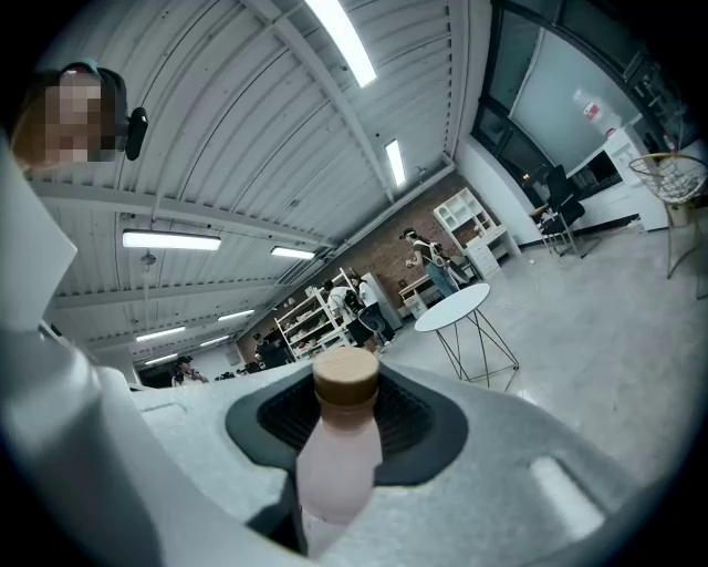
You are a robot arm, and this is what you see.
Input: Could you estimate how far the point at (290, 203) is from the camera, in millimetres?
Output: 2559
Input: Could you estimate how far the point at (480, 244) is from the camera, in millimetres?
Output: 2971
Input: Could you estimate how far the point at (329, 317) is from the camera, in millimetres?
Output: 4252
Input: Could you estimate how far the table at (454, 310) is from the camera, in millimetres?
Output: 852
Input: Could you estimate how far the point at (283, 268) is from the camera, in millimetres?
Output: 4592
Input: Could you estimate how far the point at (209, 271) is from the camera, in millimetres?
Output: 2748
